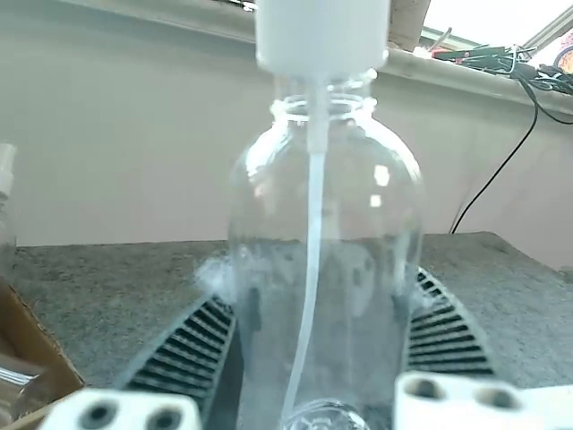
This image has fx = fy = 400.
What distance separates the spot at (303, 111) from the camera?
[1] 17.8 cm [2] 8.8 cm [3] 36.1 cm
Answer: [2] 8.8 cm
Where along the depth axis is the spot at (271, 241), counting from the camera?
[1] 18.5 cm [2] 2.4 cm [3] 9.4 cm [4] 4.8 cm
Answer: [3] 9.4 cm
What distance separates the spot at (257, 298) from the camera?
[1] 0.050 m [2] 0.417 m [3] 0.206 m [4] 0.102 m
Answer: [4] 0.102 m
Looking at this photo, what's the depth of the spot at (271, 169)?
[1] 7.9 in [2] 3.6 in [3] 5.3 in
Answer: [2] 3.6 in
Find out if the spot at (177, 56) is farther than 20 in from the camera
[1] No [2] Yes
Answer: [1] No
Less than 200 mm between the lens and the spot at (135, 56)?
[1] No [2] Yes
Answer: [1] No
